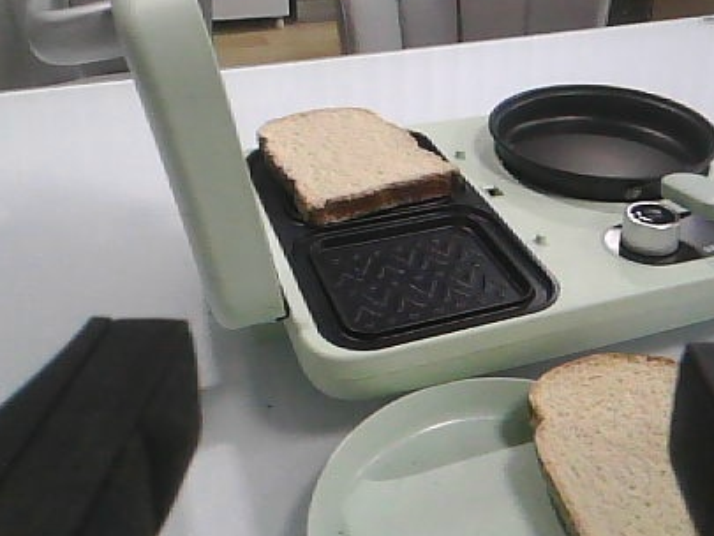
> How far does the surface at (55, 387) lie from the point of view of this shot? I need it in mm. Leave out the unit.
96
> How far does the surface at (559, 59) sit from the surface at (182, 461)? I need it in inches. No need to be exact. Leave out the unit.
36
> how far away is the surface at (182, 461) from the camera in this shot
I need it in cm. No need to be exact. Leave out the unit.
11
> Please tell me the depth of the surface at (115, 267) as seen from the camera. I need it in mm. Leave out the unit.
613
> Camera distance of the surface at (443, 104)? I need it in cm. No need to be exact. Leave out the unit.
84
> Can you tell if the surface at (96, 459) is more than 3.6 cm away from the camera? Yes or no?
Yes.
